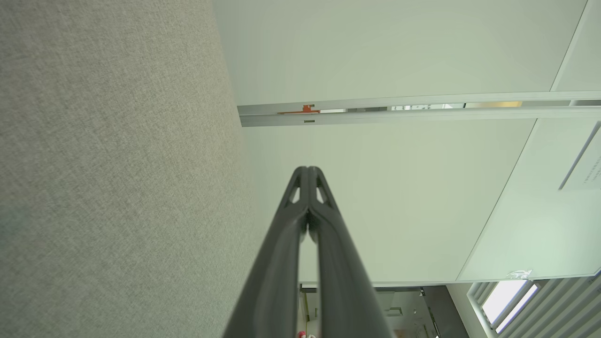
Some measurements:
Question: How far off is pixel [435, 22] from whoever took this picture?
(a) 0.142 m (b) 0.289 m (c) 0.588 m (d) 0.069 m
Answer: c

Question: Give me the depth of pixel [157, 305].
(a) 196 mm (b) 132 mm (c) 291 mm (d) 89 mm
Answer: a

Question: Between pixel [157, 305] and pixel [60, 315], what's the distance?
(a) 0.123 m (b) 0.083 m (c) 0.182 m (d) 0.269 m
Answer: b

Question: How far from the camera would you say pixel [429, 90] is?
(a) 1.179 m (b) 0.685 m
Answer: b

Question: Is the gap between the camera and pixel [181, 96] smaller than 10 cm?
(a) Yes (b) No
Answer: b

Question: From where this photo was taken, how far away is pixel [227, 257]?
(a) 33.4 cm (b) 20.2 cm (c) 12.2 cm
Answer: a

